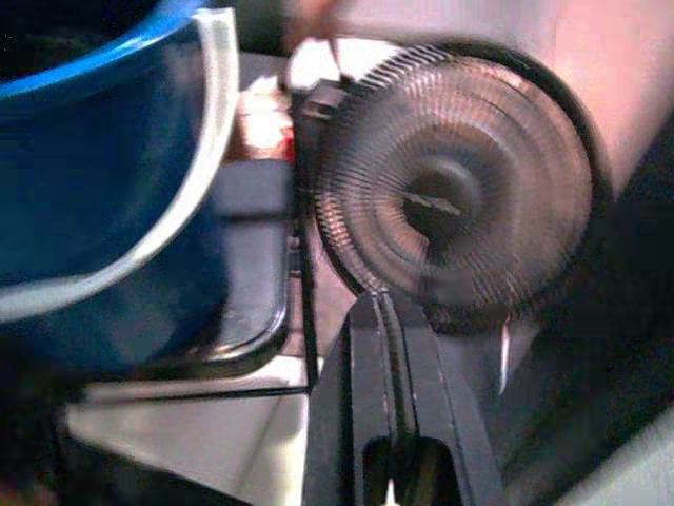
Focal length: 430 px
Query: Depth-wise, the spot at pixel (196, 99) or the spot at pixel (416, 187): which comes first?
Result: The spot at pixel (196, 99)
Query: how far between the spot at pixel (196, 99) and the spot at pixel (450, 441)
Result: ~273 millimeters
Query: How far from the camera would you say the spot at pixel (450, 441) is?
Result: ~66 millimeters
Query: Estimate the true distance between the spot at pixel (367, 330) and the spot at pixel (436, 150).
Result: ~444 millimeters
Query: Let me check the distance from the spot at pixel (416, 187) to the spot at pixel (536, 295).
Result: ~192 millimeters
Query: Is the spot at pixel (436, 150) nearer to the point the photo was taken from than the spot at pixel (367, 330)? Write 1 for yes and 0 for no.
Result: 0
